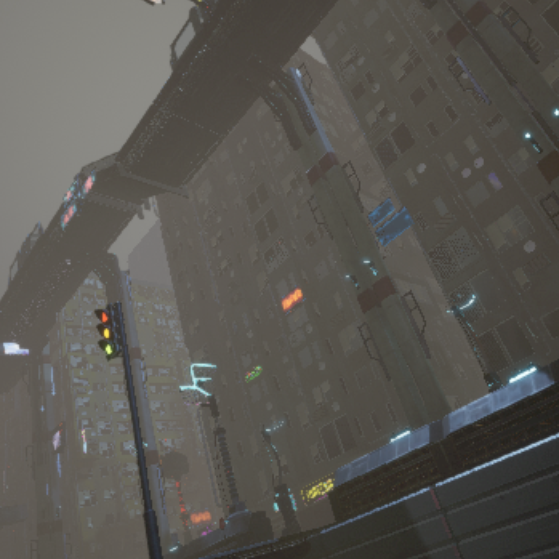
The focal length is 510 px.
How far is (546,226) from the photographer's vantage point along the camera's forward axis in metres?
26.7

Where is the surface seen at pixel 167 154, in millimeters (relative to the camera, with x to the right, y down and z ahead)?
(-7838, -8742, 36627)

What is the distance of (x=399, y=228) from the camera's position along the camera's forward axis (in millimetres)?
27426

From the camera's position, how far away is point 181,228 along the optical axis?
5228 cm

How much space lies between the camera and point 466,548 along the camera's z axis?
16.4 meters

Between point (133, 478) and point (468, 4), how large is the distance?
66331mm

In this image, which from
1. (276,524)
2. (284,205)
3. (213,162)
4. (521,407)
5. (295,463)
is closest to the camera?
(521,407)

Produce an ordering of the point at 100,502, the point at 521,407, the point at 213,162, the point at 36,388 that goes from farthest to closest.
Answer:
the point at 100,502 → the point at 36,388 → the point at 213,162 → the point at 521,407

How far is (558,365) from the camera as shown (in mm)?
16236

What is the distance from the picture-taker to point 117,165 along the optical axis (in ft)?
122

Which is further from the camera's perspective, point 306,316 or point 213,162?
point 213,162

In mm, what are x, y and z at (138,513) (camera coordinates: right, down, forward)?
(-18383, 30658, 67034)

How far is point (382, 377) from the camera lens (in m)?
33.4

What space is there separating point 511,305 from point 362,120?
17123 mm

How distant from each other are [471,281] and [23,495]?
7212cm

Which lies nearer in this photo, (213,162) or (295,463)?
(295,463)

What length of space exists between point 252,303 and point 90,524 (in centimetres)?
3988

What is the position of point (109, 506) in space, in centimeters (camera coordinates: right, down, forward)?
(-2147, 2890, 6514)

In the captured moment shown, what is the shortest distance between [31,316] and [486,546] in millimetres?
48586

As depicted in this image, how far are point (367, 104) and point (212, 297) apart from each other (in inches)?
895

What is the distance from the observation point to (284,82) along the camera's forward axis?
32.7 metres

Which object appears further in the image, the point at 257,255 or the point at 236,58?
the point at 257,255

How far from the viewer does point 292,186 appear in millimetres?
43313
